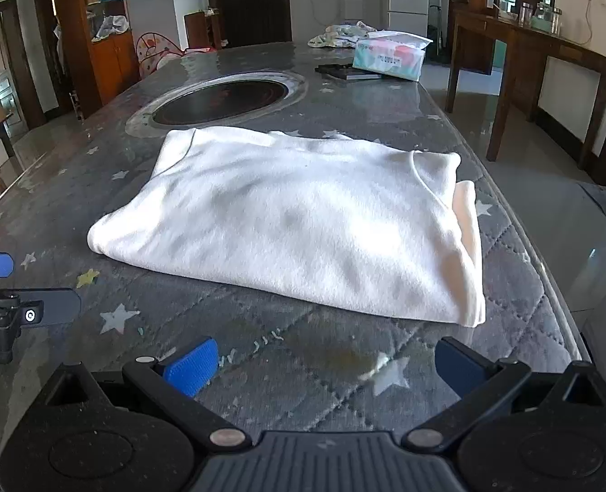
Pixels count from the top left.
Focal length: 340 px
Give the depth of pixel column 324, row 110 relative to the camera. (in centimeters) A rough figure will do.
42 centimetres
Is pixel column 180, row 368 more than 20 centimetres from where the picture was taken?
no
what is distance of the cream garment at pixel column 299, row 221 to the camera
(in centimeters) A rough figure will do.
21 centimetres
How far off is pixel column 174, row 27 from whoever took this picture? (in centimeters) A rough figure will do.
291 centimetres
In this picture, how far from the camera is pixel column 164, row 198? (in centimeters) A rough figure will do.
25 centimetres
